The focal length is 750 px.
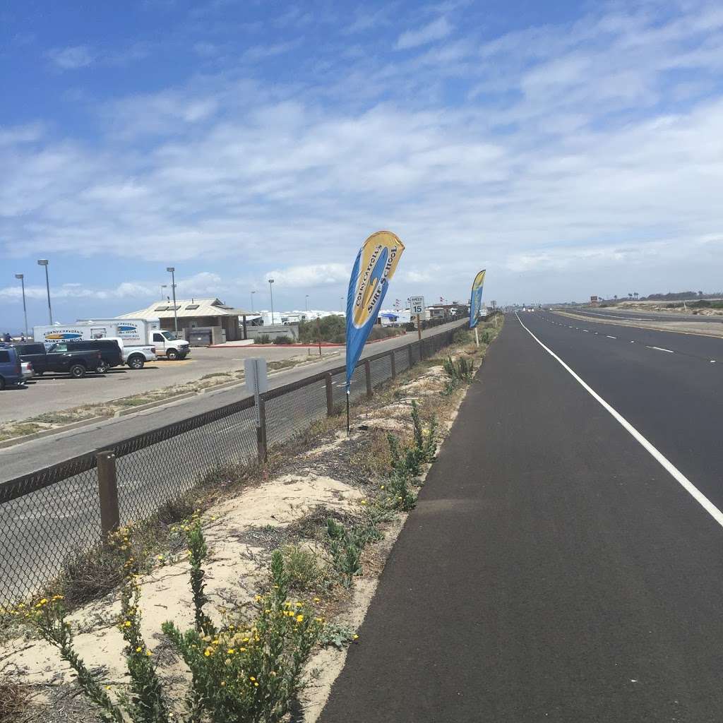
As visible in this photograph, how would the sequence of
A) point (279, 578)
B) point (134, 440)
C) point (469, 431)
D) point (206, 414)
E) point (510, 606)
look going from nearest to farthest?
point (279, 578) < point (510, 606) < point (134, 440) < point (206, 414) < point (469, 431)

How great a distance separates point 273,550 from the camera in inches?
266

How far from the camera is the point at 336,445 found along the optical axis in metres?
12.3

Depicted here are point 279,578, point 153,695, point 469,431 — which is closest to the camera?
point 153,695

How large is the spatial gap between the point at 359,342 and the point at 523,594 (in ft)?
26.9

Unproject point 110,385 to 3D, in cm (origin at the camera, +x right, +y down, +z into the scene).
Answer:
(-1149, 111, 3425)

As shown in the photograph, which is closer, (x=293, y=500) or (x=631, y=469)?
(x=293, y=500)

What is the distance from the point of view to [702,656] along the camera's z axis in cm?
470

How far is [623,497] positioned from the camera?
344 inches

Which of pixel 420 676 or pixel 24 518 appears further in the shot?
pixel 24 518

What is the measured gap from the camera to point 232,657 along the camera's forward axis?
386cm

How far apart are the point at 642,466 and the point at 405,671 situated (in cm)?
672

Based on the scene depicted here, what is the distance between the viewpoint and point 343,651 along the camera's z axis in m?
5.09

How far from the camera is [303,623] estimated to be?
4.47m

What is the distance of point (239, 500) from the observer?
889 cm

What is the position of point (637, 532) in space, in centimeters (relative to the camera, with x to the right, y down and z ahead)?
(273, 169, 740)

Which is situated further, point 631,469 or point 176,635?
point 631,469

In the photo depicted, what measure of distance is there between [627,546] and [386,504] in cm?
290

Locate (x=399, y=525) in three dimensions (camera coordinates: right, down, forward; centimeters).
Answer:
(41, 178, 812)

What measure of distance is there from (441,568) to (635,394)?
13276 mm

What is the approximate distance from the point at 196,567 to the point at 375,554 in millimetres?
2975

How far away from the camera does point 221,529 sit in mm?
7465

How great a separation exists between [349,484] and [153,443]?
277 cm
